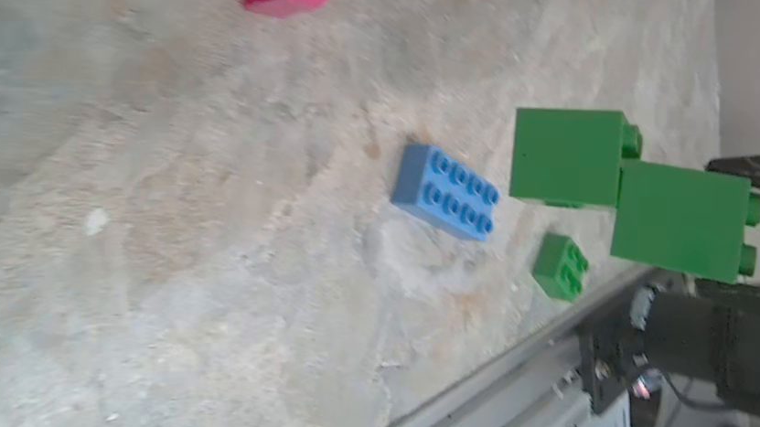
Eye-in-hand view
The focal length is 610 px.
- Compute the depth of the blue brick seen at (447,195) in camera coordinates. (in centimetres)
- 31.8 cm
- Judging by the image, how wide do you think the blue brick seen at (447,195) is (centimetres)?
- 3.3 cm
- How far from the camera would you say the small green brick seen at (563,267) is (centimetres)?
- 40.4 cm
